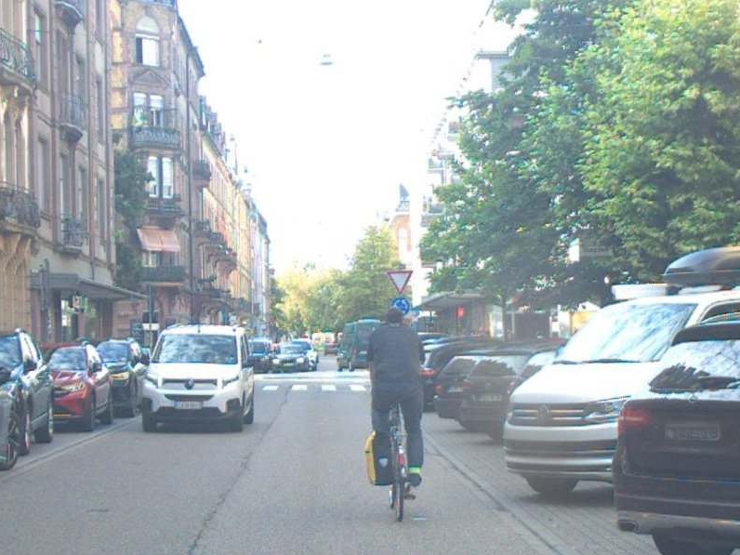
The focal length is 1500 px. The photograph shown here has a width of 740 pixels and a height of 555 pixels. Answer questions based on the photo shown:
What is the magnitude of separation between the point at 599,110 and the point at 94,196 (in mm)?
20846

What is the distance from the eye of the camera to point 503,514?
45.3ft

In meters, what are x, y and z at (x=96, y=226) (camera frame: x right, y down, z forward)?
(-9.49, -1.68, 52.00)

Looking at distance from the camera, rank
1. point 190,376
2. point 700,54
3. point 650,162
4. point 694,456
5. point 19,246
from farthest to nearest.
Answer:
point 19,246, point 650,162, point 700,54, point 190,376, point 694,456

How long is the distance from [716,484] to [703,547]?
1.08 metres

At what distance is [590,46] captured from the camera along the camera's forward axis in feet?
129

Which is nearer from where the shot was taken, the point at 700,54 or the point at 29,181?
the point at 700,54

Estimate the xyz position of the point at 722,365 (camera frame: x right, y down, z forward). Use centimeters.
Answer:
(235, 56, 999)

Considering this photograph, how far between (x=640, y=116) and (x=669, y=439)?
966 inches

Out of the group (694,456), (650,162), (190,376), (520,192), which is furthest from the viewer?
(520,192)

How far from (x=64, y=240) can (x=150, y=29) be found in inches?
1361

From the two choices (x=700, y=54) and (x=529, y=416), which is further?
(x=700, y=54)

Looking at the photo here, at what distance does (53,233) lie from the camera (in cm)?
4449

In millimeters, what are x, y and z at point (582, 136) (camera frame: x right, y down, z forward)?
(5368, -3404, 38218)

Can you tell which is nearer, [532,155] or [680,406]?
[680,406]

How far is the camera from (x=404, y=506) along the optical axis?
509 inches

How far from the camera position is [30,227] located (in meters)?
38.4

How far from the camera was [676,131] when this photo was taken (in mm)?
32342

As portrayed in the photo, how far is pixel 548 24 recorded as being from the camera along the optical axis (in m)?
44.3

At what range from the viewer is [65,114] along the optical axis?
47587 mm

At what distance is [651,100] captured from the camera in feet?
105

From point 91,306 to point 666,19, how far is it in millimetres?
25014

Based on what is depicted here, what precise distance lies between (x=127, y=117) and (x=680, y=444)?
7201 centimetres
